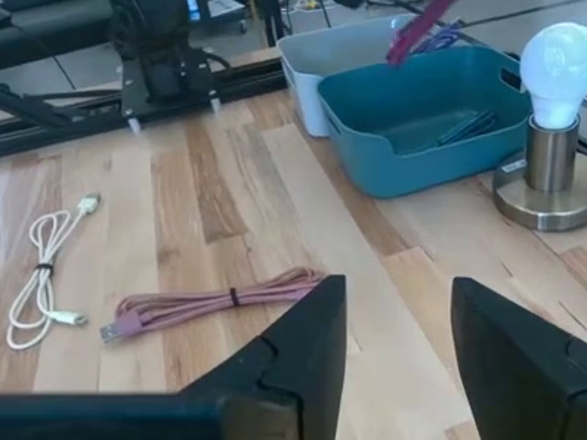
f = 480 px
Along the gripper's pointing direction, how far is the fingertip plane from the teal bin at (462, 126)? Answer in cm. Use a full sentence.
Ignoring sideways offset, the teal bin at (462, 126) is ahead of the fingertips along the gripper's axis by 41.3 cm.
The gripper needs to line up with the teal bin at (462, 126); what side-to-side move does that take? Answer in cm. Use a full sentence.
Measured left/right from the fingertips, the teal bin at (462, 126) sits 10.2 cm to the right.
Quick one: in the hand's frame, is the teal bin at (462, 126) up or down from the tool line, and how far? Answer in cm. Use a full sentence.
For the arm to point straight at the teal bin at (462, 126), its up/down shift in the end effector's frame is 3.7 cm down.
